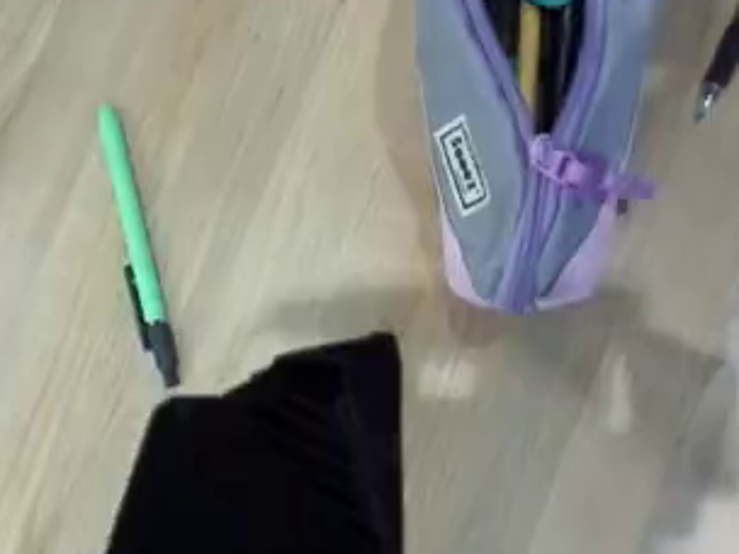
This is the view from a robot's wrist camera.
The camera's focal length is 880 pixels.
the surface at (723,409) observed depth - 40.9 cm
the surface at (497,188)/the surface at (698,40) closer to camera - the surface at (497,188)
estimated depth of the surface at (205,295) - 44.0 cm
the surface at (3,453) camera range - 44.1 cm
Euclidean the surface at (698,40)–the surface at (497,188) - 15.1 cm
